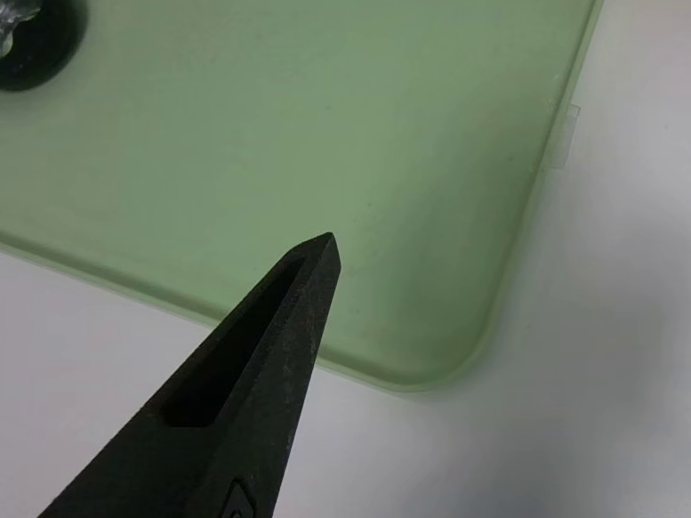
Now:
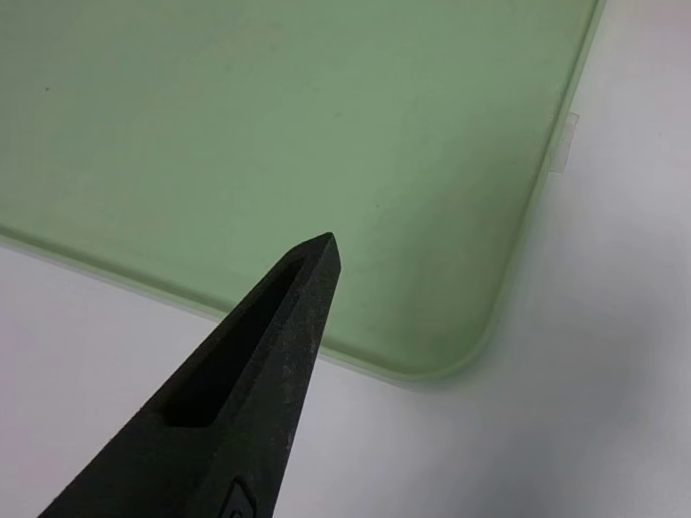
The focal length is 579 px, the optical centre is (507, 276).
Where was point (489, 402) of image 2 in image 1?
[490, 407]
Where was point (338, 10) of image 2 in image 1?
[325, 0]
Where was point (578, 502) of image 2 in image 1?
[583, 508]
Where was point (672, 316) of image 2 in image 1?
[677, 315]
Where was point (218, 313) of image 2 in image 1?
[206, 319]
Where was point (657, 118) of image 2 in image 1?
[659, 109]
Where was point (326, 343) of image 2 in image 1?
[322, 349]
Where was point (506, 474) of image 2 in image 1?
[509, 480]
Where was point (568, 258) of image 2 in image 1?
[569, 256]
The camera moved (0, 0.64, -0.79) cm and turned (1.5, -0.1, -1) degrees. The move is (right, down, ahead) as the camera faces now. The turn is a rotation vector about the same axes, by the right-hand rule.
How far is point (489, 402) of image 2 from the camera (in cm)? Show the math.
Same point in image 1: (490, 407)
Lens distortion: small
With the camera's turn undone = (490, 407) rotated by (-1.5, 0.1, 1) degrees = (488, 423)
Disparity in y = 423 - 402 = 21 px
Pixels from centre = 423 - 276 = 147 px
Depth = (focal length * move down - pixels from centre * move ahead) / disparity = (579 * 0.64 - 147 * (-0.79)) / 21 = (370.56 - (-116.13)) / 21 = 486.69 / 21 = 23.2 cm
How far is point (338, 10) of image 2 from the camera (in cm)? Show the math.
Same point in image 1: (325, 0)
Lens distortion: small
With the camera's turn undone = (325, 0) rotated by (-1.5, 0.1, 1) degrees = (333, 15)
Disparity in x = 333 - 338 = -5 px, too small to triangulate
Estimated depth ~ 30.8 cm
